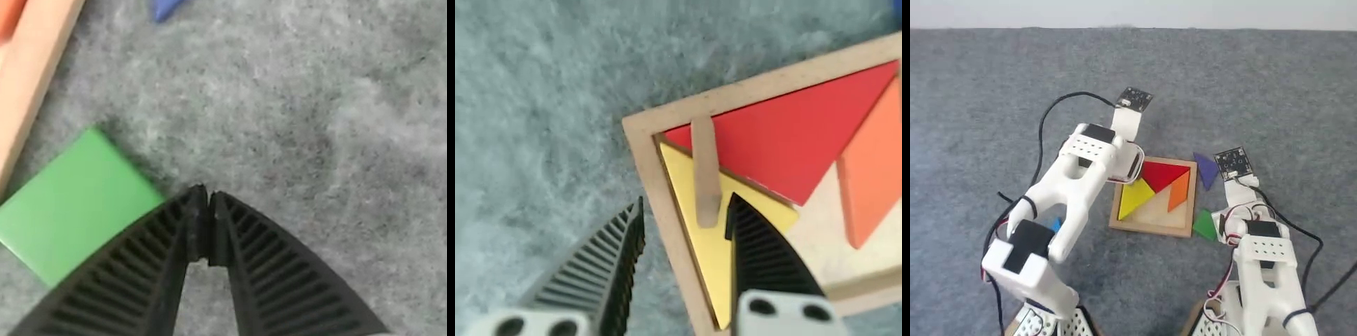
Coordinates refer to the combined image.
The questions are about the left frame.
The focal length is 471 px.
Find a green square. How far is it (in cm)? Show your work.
Pixel: (73, 202)
Endpoints: (19, 258), (129, 161)
Span in the image = √((129 - 19)² + (258 - 161)²) = 147 px
Real span ≈ 3.5 cm
Distance = focal length × real span / span in the image = 471 × 3.5 / 147 = 11.2 cm
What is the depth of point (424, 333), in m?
0.140
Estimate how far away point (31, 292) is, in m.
0.127
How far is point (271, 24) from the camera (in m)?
0.132
